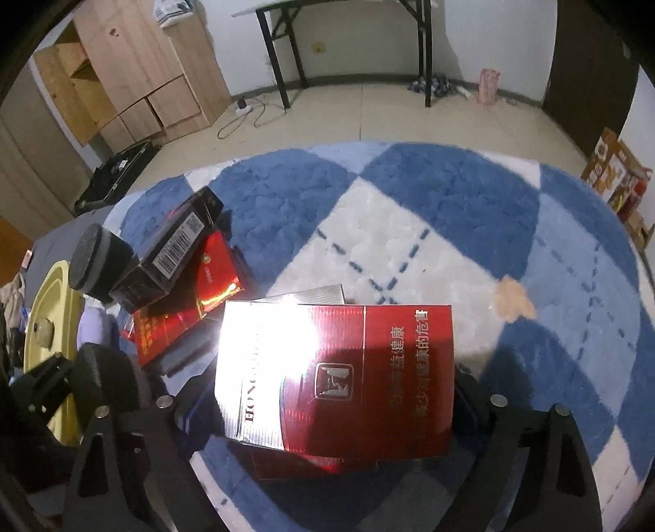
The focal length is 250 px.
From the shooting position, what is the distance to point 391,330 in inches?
3.27

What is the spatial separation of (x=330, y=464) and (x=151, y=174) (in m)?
1.783

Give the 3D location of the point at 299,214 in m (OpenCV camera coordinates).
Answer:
(-0.023, -0.044, 0.171)

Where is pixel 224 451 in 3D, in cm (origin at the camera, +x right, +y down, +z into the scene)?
(-6.4, 10.5, 11.5)

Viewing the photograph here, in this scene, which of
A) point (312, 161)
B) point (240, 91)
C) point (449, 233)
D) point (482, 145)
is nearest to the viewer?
point (449, 233)

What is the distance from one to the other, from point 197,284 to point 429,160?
0.188 m

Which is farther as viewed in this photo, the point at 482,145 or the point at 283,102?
the point at 283,102

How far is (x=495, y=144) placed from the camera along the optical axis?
89.5 centimetres

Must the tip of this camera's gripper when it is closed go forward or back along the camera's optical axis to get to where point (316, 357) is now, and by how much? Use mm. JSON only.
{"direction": "back", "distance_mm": 47}

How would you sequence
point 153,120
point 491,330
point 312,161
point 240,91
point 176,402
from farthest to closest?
point 240,91
point 153,120
point 312,161
point 491,330
point 176,402

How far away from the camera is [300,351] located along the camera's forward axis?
0.275 ft

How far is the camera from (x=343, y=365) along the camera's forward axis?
8.0 cm

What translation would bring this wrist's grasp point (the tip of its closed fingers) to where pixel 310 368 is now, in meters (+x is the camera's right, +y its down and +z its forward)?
(-0.008, -0.006, -0.048)

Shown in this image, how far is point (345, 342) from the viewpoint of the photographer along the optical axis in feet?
0.273

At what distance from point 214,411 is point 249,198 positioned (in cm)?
16.0

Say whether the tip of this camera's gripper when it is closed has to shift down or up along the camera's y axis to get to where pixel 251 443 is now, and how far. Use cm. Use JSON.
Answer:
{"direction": "down", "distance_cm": 2.2}

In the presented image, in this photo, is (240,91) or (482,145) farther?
(240,91)

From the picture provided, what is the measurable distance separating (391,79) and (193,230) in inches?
70.28

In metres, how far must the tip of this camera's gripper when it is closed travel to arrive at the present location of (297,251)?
0.066

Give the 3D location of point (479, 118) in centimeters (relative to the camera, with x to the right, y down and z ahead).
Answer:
(81.9, -88.3, 100.4)

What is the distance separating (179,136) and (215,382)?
195.7cm

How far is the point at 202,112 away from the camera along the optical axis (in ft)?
4.019

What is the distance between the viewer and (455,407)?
0.075m

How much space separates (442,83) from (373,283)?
1.664 metres

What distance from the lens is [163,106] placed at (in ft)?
3.644

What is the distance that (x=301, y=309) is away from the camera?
0.296 feet
